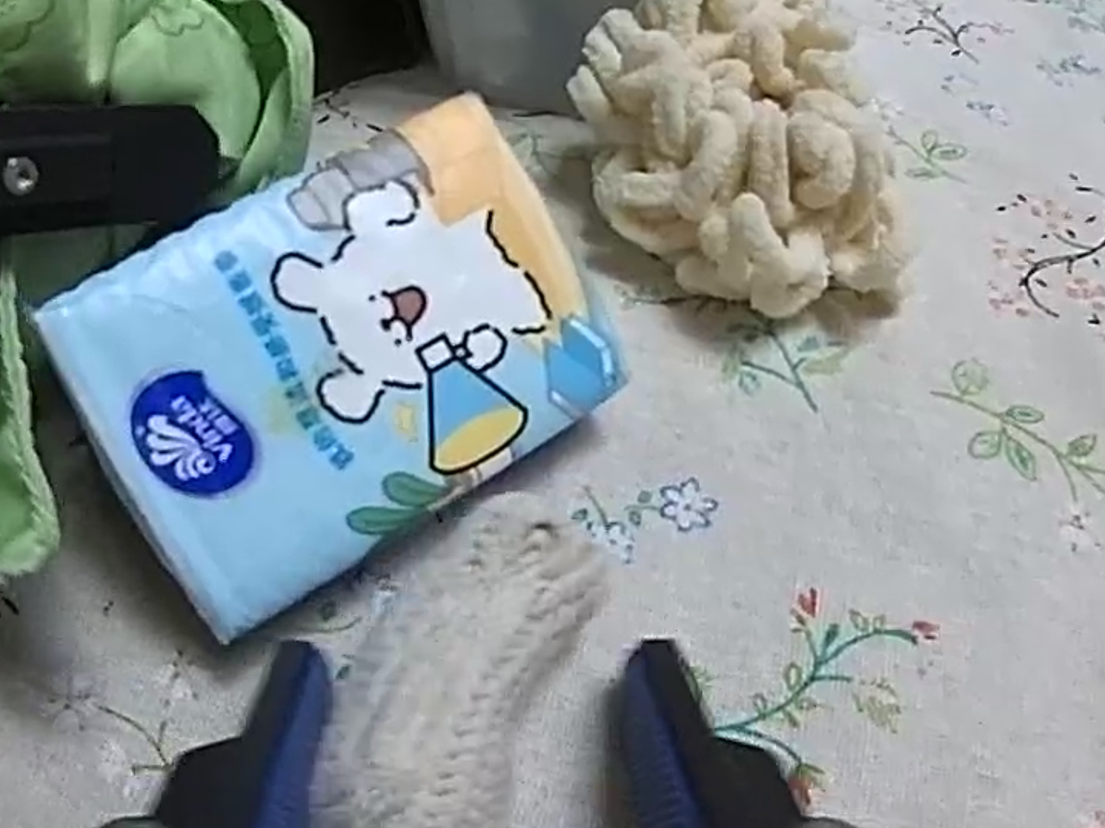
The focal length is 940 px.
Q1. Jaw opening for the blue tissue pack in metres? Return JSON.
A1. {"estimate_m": 0.051}

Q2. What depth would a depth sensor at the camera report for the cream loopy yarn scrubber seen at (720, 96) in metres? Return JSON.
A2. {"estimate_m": 0.161}

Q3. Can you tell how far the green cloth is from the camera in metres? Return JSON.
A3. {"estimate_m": 0.109}

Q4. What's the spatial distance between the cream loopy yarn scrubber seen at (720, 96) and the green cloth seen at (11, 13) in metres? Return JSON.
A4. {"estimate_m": 0.120}

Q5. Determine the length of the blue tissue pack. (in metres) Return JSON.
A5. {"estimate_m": 0.073}

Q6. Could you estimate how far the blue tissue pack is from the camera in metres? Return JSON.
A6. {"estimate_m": 0.124}

